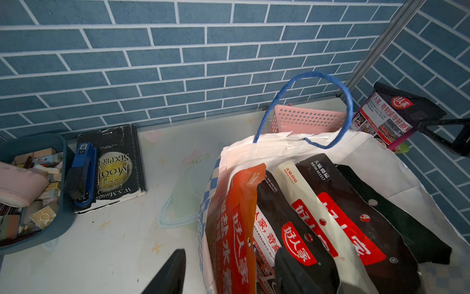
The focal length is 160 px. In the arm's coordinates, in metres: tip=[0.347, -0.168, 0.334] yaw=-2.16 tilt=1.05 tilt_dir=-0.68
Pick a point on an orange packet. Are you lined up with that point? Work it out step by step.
Orange packet: at (234, 268)
Going straight down, the gripper lands at: (209, 266)
Gap right in the picture ≈ 0.020 m
Gap up in the picture ≈ -0.007 m
Picture right, in the arm's axes = (cos(yaw), sin(yaw)) = (cos(-2.16), sin(-2.16)) = (-0.556, -0.831)
Picture up, in the arm's axes = (-sin(yaw), cos(yaw)) = (0.831, -0.556)
Move = gap right * picture right + gap up * picture up = 0.020 * (-0.556, -0.831) + (-0.007) * (0.831, -0.556) = (-0.017, -0.013) m
Goal = tip + move = (0.347, -0.168) + (-0.017, -0.013) = (0.330, -0.181) m
Length of the move = sqrt((-0.017)^2 + (-0.013)^2) = 0.021 m
Lined up (within 0.02 m)? 0.021 >= 0.02, so no
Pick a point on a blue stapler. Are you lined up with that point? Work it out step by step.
Blue stapler: at (79, 187)
Going straight down, the gripper lands at: (209, 266)
Gap right in the picture ≈ -0.285 m
Gap up in the picture ≈ 0.133 m
Picture right, in the arm's axes = (cos(yaw), sin(yaw)) = (cos(-2.16), sin(-2.16)) = (-0.556, -0.831)
Picture up, in the arm's axes = (-sin(yaw), cos(yaw)) = (0.831, -0.556)
Move = gap right * picture right + gap up * picture up = -0.285 * (-0.556, -0.831) + 0.133 * (0.831, -0.556) = (0.269, 0.163) m
Goal = tip + move = (0.347, -0.168) + (0.269, 0.163) = (0.616, -0.005) m
Length of the move = sqrt(0.269^2 + 0.163^2) = 0.315 m
Lined up (within 0.02 m)? 0.315 >= 0.02, so no
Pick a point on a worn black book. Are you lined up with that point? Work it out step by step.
Worn black book: at (119, 185)
Going straight down, the gripper lands at: (209, 266)
Gap right in the picture ≈ -0.233 m
Gap up in the picture ≈ 0.161 m
Picture right, in the arm's axes = (cos(yaw), sin(yaw)) = (cos(-2.16), sin(-2.16)) = (-0.556, -0.831)
Picture up, in the arm's axes = (-sin(yaw), cos(yaw)) = (0.831, -0.556)
Move = gap right * picture right + gap up * picture up = -0.233 * (-0.556, -0.831) + 0.161 * (0.831, -0.556) = (0.263, 0.104) m
Goal = tip + move = (0.347, -0.168) + (0.263, 0.104) = (0.610, -0.064) m
Length of the move = sqrt(0.263^2 + 0.104^2) = 0.283 m
Lined up (within 0.02 m)? 0.283 >= 0.02, so no
